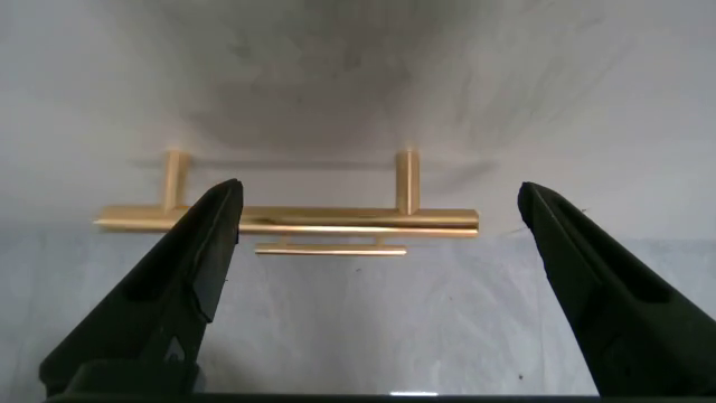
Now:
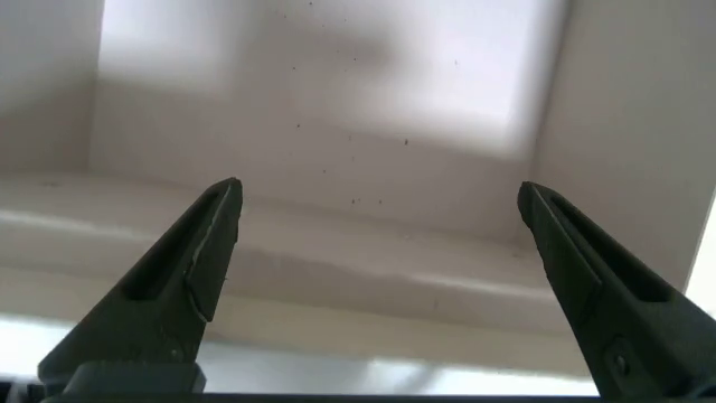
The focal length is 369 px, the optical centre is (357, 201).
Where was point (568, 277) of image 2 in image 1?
on the gripper
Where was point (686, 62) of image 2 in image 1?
out of view
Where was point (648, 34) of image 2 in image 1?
out of view
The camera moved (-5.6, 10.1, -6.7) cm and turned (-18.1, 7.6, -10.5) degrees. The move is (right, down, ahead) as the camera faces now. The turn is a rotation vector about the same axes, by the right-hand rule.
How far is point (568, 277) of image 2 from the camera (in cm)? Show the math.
Same point in image 1: it moves with the camera, so can't triangulate
Depth by eye ≈ 9.8 cm
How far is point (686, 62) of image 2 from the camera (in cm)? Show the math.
Same point in image 1: out of view, so can't triangulate
Depth by eye ≈ 18.0 cm
